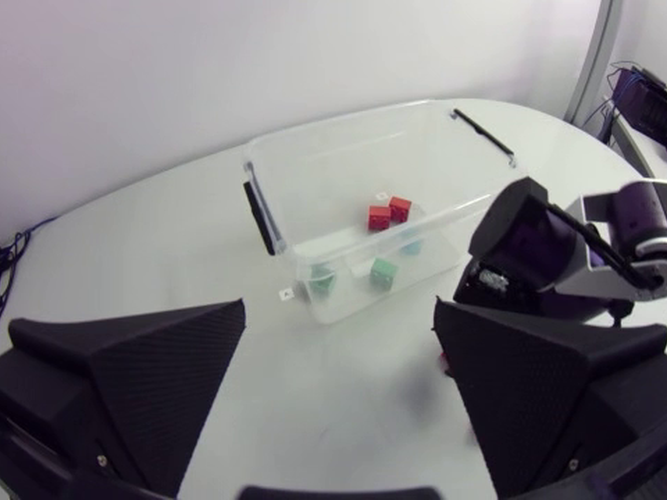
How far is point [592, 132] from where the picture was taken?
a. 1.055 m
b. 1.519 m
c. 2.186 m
a
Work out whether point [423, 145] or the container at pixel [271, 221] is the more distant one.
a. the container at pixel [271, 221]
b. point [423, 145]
b
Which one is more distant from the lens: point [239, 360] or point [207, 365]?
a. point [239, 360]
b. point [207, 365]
a
